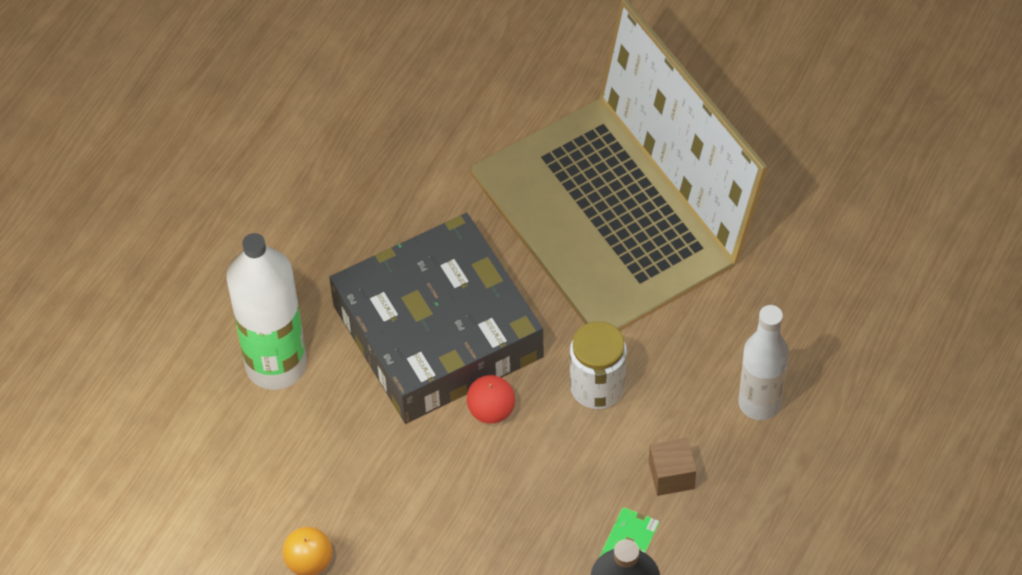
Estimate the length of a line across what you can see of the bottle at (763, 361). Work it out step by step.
True span ~ 5.8 cm
Edges: (743, 359), (786, 365)
Apparent span = sqrt((786 - 743)**2 + (365 - 359)**2) = 43 px
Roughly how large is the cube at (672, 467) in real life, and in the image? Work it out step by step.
True span ~ 7.1 cm
Edges: (667, 441), (677, 492)
Apparent span = sqrt((677 - 667)**2 + (492 - 441)**2) = 52 px
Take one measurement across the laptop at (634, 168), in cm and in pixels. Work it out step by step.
True span ~ 34.9 cm
Edges: (532, 254), (713, 103)
Apparent span = sqrt((713 - 532)**2 + (254 - 103)**2) = 236 px
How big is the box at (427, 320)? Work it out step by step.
True span ~ 23.2 cm
Edges: (361, 353), (511, 280)
Apparent span = sqrt((511 - 361)**2 + (353 - 280)**2) = 167 px
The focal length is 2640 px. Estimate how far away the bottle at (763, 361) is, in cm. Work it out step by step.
Distance = focal length * true span / apparent span = 2640 * 5.8 / 43 = 356.1 cm
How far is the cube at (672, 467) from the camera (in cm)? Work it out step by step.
Distance = focal length * true span / apparent span = 2640 * 7.1 / 52 = 360.5 cm
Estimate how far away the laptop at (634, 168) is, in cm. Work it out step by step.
Distance = focal length * true span / apparent span = 2640 * 34.9 / 236 = 390.4 cm
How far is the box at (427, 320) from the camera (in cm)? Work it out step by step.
Distance = focal length * true span / apparent span = 2640 * 23.2 / 167 = 366.8 cm
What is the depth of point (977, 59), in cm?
398.1
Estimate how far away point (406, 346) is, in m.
3.638
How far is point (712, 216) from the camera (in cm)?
378.2
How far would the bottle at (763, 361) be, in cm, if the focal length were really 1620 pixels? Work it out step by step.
Distance = focal length * true span / apparent span = 1620 * 5.8 / 43 = 218.5 cm
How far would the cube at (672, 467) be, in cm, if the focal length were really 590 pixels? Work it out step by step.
Distance = focal length * true span / apparent span = 590 * 7.1 / 52 = 80.6 cm
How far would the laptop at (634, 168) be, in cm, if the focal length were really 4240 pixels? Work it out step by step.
Distance = focal length * true span / apparent span = 4240 * 34.9 / 236 = 627.0 cm
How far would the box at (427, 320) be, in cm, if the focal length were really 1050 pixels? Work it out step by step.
Distance = focal length * true span / apparent span = 1050 * 23.2 / 167 = 145.9 cm
